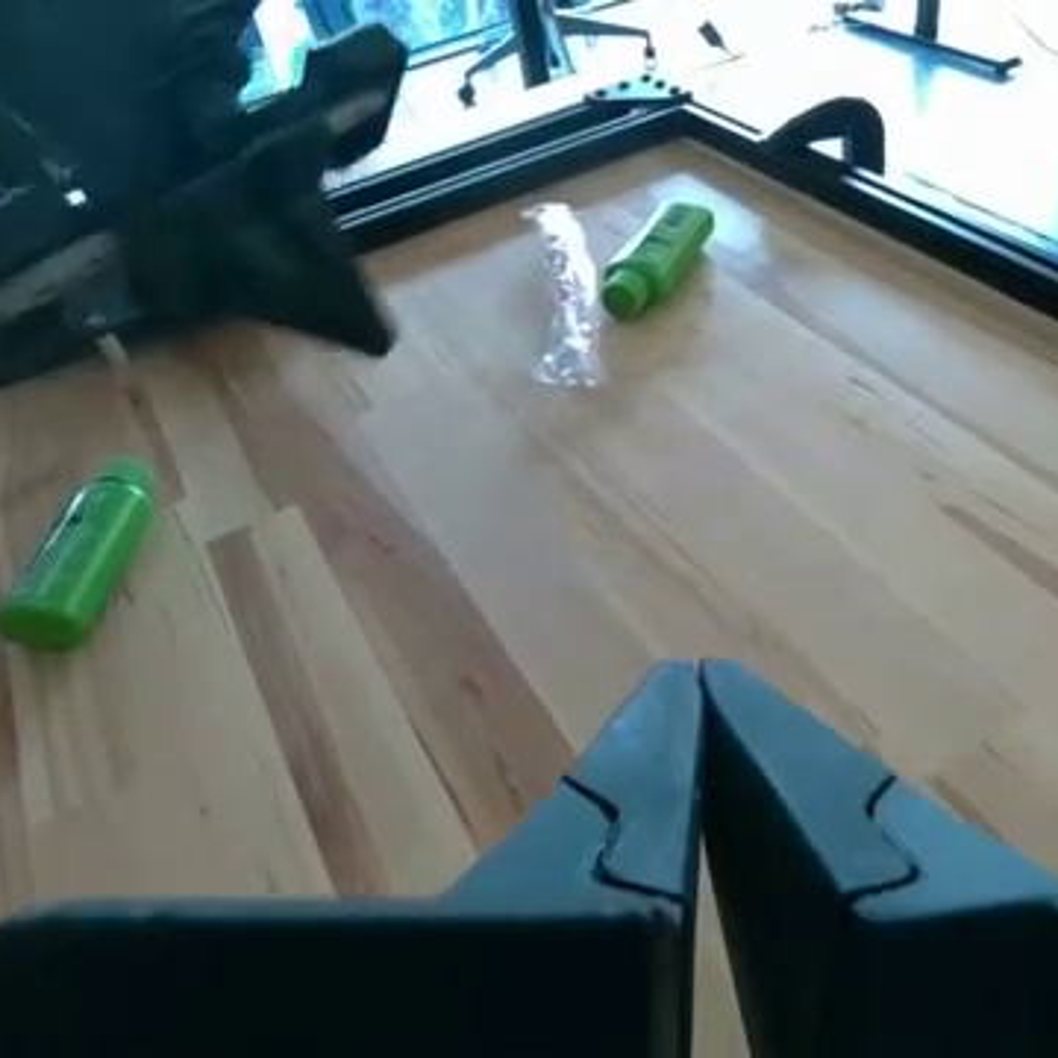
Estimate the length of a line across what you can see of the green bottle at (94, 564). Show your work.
True size ≈ 3.8 cm
Edge pixels: (49, 534), (120, 581)
Apparent size = √((120 - 49)² + (581 - 534)²) = 85 px
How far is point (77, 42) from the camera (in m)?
0.292
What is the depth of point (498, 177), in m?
0.650
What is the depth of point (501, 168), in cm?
65.8
